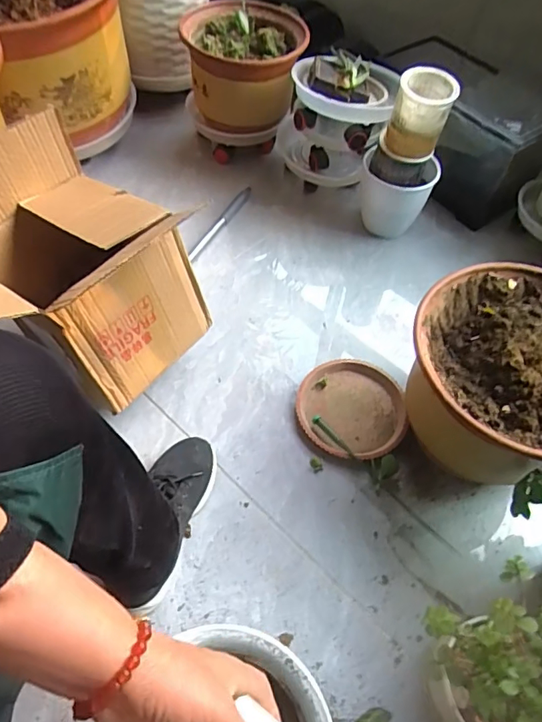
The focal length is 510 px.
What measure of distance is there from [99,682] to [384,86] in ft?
3.970

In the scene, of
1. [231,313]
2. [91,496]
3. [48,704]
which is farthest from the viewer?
[231,313]

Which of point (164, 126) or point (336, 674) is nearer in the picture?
point (336, 674)

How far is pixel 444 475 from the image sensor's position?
834mm

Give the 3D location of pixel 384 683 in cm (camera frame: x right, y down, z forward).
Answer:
(14.7, 41.6, 65.5)

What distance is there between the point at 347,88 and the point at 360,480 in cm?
75.2

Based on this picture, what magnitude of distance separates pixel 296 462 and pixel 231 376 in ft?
0.644

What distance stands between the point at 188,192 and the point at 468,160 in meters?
0.658

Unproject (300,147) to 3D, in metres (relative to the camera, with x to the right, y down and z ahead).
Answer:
(0.069, -0.509, 1.209)

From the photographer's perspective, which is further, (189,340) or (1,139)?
(189,340)

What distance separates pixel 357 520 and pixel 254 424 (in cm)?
22.3

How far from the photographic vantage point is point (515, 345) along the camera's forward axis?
0.679 metres

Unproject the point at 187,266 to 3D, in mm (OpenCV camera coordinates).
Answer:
(-127, -143, 769)

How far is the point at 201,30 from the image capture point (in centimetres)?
111.0

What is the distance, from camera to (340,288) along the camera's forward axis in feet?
3.537

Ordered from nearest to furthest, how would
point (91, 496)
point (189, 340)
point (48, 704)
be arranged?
point (91, 496) → point (48, 704) → point (189, 340)

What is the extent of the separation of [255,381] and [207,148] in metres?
0.667

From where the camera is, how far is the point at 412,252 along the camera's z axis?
3.579 ft

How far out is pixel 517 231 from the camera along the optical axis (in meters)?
1.190

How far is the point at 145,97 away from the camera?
4.316 ft

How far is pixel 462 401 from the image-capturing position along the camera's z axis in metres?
0.657

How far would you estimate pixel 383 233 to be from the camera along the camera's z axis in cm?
110.5

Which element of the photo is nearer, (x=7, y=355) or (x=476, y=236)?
(x=7, y=355)
